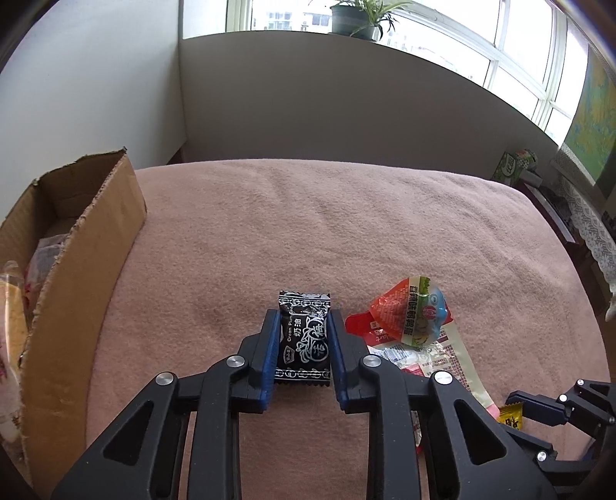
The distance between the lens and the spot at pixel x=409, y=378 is 7.0 cm.
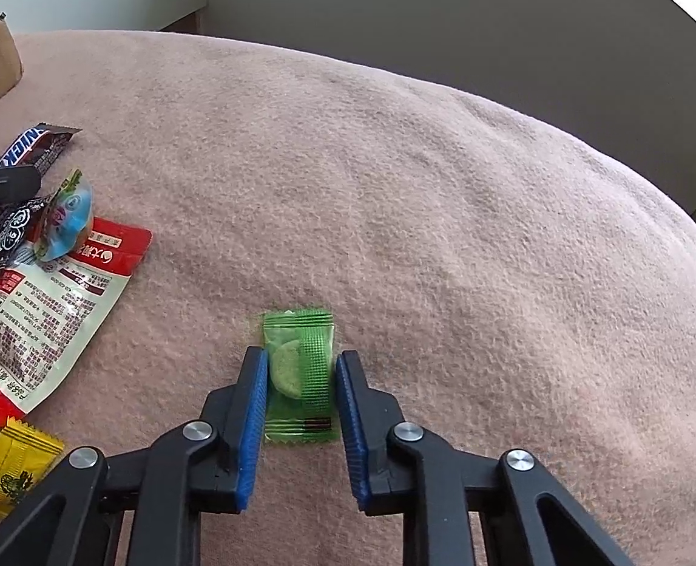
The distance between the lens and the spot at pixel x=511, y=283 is 15.1 cm.
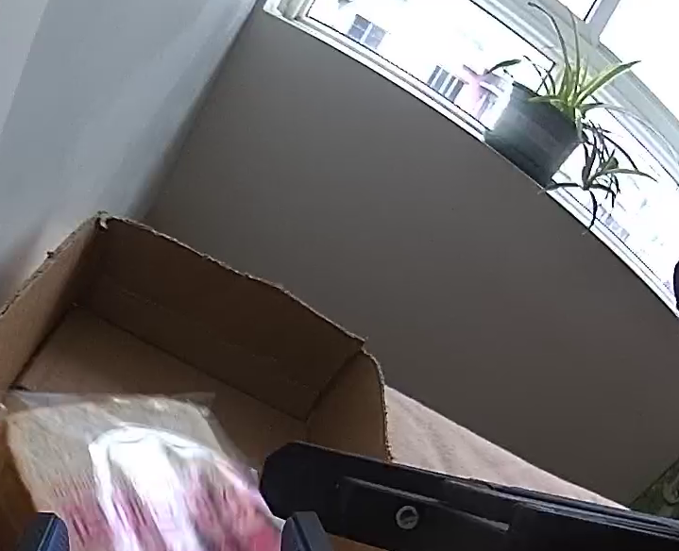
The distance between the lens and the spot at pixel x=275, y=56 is 71.4 cm.
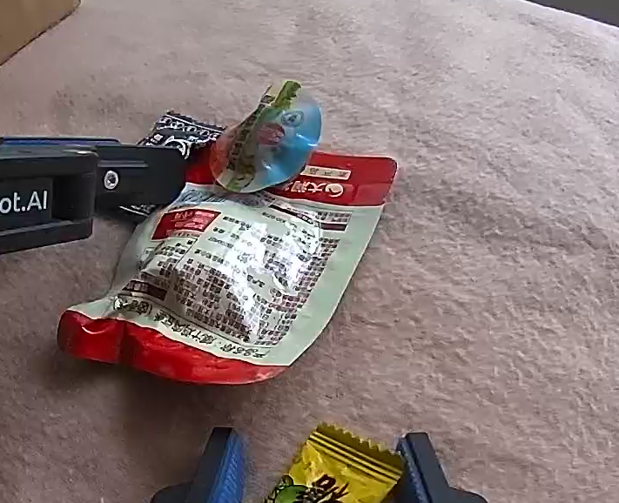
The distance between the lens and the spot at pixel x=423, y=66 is 21.9 cm.
